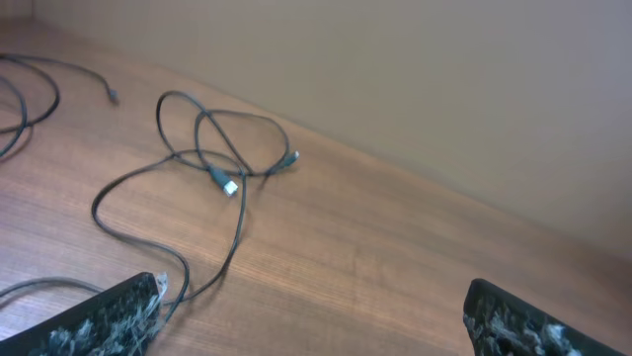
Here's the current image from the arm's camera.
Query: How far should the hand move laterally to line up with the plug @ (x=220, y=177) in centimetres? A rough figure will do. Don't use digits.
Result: left twelve centimetres
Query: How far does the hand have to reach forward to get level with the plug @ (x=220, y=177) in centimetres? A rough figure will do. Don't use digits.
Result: twenty-eight centimetres
